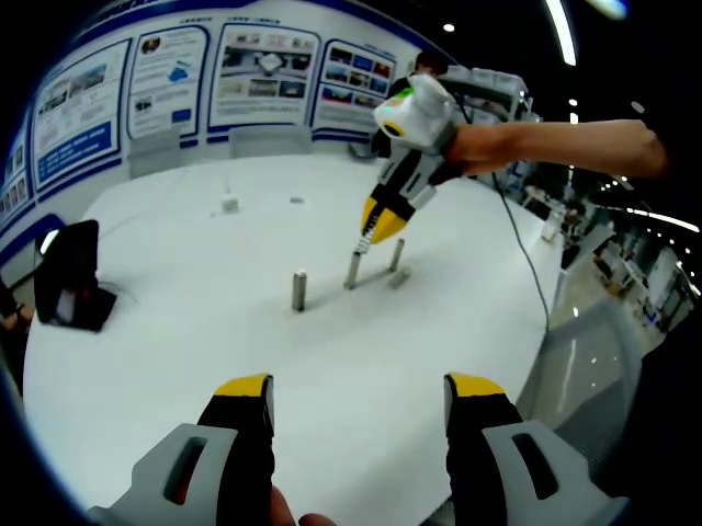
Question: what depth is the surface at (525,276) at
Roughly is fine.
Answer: 19 inches.

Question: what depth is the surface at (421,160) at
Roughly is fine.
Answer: 9 inches.

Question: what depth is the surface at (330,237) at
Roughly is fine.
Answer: 17 inches.

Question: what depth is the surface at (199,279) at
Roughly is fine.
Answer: 11 inches.

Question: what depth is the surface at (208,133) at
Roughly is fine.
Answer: 56 inches.

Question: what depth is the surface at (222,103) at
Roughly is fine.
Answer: 52 inches.

